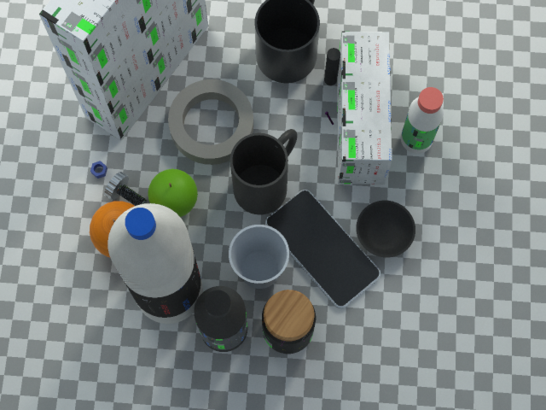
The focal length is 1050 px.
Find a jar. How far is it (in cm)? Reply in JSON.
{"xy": [288, 321], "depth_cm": 124.5}
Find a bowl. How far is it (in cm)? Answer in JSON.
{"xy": [386, 229], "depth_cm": 137.4}
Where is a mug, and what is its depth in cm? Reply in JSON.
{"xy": [261, 168], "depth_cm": 140.0}
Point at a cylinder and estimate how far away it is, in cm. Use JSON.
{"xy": [332, 66], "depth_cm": 138.1}
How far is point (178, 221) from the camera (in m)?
1.129
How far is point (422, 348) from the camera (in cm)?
133.1
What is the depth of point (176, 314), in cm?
129.7
